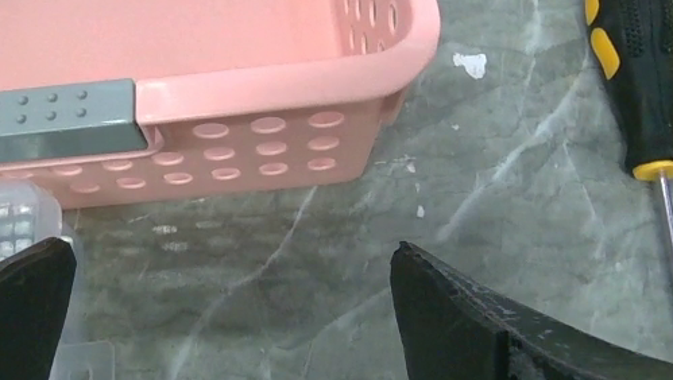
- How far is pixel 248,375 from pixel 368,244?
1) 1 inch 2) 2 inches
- 2
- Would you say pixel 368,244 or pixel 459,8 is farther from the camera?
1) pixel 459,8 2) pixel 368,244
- 1
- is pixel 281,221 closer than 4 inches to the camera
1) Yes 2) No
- 2
